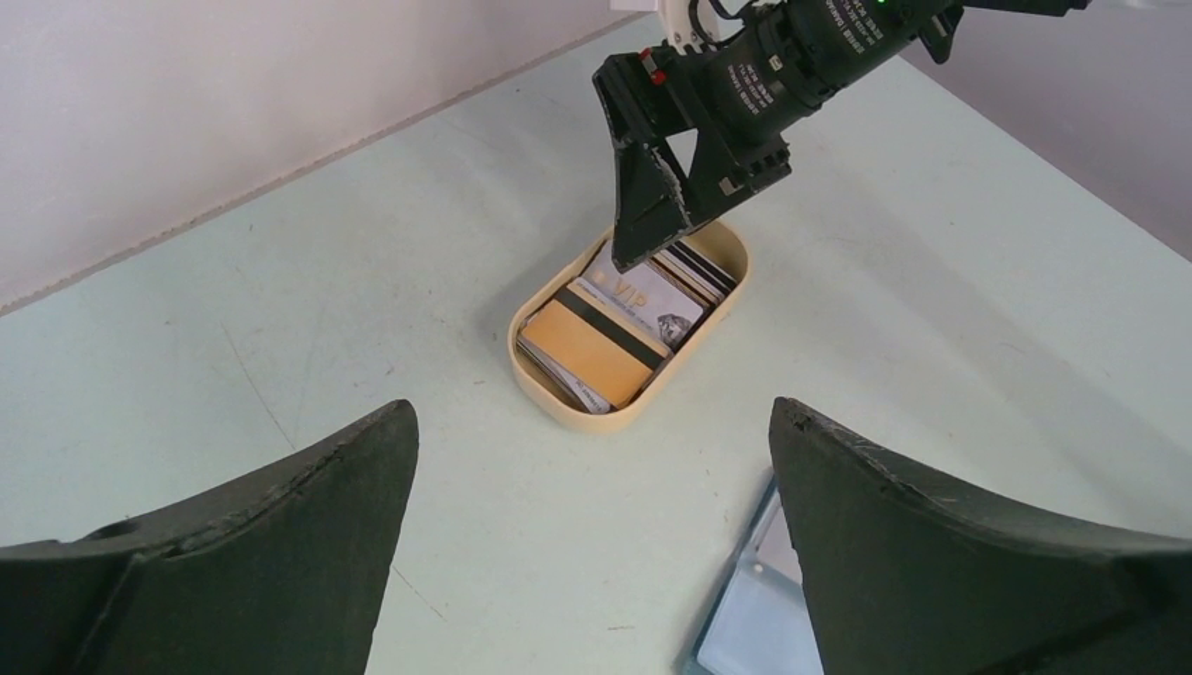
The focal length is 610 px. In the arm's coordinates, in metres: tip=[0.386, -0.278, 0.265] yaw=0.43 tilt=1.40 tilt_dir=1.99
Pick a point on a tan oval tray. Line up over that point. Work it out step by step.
Tan oval tray: at (717, 242)
Where the gripper would land: (570, 571)
Offset right in the image ~ 0.105 m
Offset up in the image ~ 0.227 m
Image right, in the arm's axes = (cos(yaw), sin(yaw)) = (cos(0.43), sin(0.43)) = (0.909, 0.417)
Image up, in the arm's axes = (-sin(yaw), cos(yaw)) = (-0.417, 0.909)
Move = offset right * image right + offset up * image up = 0.105 * (0.909, 0.417) + 0.227 * (-0.417, 0.909) = (0.001, 0.250) m
Target = tip + move = (0.386, -0.278) + (0.001, 0.250) = (0.387, -0.028) m
Distance to move = sqrt(0.001**2 + 0.250**2) = 0.250 m
Lined up to begin with (within 0.02 m)? 0.250 >= 0.02, so no
